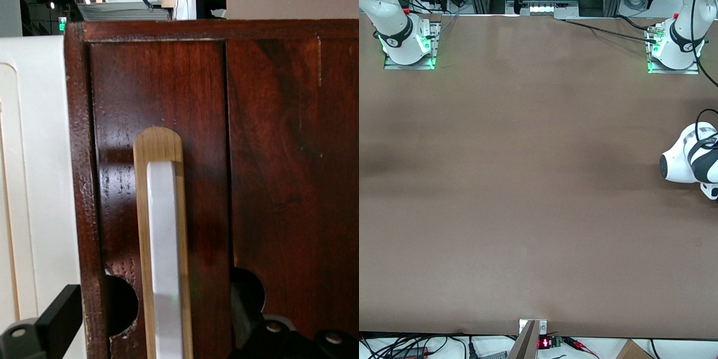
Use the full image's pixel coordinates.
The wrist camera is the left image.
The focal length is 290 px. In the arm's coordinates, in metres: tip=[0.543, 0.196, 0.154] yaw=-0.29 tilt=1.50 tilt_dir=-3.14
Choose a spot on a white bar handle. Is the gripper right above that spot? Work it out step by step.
White bar handle: pixel (162, 254)
Going straight down, the gripper lands at: (185, 274)
Gap right in the picture ≈ 0.005 m (measured in the arm's xy plane; from this camera angle, the point appears left of the landing spot)
Gap up in the picture ≈ 0.020 m
Picture right, in the arm's axes = (cos(yaw), sin(yaw)) = (cos(-0.29), sin(-0.29)) = (0.958, -0.286)
Picture up, in the arm's axes = (-sin(yaw), cos(yaw)) = (0.286, 0.958)
Move = gap right × picture right + gap up × picture up = 0.005 × (0.958, -0.286) + 0.020 × (0.286, 0.958) = (0.011, 0.018) m
Goal = tip + move = (0.543, 0.196) + (0.011, 0.018) = (0.554, 0.214) m
Distance to move = √(0.011² + 0.018²) = 0.021 m
Lined up (within 0.02 m)? 0.021 ≥ 0.02, so no
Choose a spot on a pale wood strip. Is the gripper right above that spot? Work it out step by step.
Pale wood strip: pixel (157, 150)
Going straight down, the gripper lands at: (185, 274)
Gap right in the picture ≈ -0.039 m
Gap up in the picture ≈ 0.061 m
Picture right, in the arm's axes = (cos(yaw), sin(yaw)) = (cos(-0.29), sin(-0.29)) = (0.958, -0.286)
Picture up, in the arm's axes = (-sin(yaw), cos(yaw)) = (0.286, 0.958)
Move = gap right × picture right + gap up × picture up = -0.039 × (0.958, -0.286) + 0.061 × (0.286, 0.958) = (-0.020, 0.070) m
Goal = tip + move = (0.543, 0.196) + (-0.020, 0.070) = (0.523, 0.266) m
Distance to move = √((-0.020)² + 0.070²) = 0.073 m
Lined up (within 0.02 m)? 0.073 ≥ 0.02, so no
